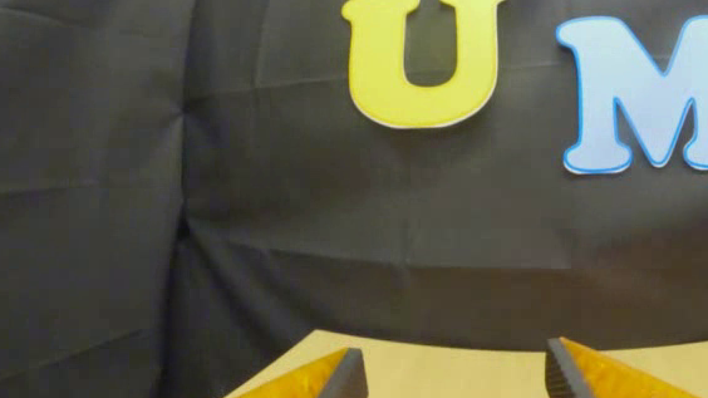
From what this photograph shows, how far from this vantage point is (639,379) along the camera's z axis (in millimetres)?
91

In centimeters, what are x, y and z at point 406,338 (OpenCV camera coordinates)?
(10.0, 34.9, 83.2)

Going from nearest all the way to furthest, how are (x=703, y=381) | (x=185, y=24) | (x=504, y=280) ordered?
(x=703, y=381) → (x=504, y=280) → (x=185, y=24)

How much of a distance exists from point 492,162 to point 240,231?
2.145 ft

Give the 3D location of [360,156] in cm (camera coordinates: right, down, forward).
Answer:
(1.3, -10.3, 85.4)

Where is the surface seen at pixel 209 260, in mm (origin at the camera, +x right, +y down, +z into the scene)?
(-414, 197, 1072)

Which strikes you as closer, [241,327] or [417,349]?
[417,349]

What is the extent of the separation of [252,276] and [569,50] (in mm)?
943

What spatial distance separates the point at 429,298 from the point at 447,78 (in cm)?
52.1

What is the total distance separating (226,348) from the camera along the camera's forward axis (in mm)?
1096

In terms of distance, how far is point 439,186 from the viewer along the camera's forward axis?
77.4 cm

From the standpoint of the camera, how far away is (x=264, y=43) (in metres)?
0.985

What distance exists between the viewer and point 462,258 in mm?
756

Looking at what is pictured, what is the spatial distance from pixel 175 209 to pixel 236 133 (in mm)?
308

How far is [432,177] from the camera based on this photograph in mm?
781

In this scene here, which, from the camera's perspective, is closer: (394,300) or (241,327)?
(394,300)

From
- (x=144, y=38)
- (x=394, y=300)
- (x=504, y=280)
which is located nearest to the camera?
(x=504, y=280)

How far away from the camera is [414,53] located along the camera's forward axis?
808 millimetres

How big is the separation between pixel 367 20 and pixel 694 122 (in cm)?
75.2

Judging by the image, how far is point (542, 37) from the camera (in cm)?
67.2

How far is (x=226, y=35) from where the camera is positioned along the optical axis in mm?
1052

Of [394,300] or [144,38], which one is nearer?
[394,300]

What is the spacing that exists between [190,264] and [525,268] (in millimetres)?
909
